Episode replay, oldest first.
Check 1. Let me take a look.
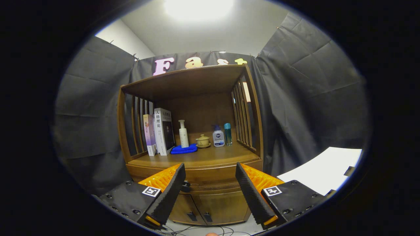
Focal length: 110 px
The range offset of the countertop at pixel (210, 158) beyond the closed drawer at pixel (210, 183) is 9.4 centimetres.
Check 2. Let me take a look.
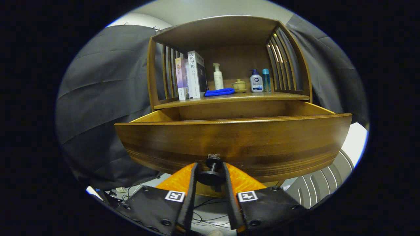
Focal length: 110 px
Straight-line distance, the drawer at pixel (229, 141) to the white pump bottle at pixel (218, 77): 47.1 centimetres.
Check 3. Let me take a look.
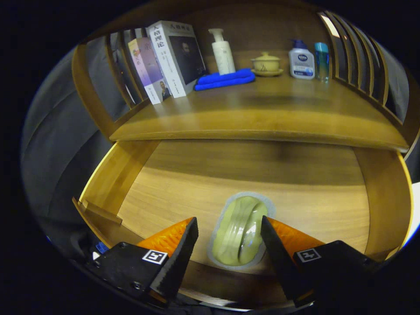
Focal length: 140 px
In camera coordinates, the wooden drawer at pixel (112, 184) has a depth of 27.2 centimetres.
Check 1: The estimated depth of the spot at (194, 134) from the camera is 68.0 centimetres.
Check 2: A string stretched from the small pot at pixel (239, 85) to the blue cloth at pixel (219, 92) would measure 11.9 centimetres.
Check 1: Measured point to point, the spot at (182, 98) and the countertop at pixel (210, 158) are 49.6 centimetres apart.
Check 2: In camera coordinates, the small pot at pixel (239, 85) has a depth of 50.3 centimetres.
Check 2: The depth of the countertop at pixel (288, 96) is 24.9 centimetres.
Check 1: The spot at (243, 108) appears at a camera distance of 46.1 centimetres.
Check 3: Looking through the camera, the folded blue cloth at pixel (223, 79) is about 27.2 centimetres away.
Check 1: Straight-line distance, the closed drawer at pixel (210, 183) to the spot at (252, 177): 28.3 centimetres.
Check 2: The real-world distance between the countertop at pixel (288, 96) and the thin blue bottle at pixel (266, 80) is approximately 27.8 centimetres.
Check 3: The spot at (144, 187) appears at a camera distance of 29.9 centimetres.
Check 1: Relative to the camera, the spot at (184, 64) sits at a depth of 136.2 centimetres.
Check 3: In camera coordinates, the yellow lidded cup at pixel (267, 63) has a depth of 25.1 centimetres.
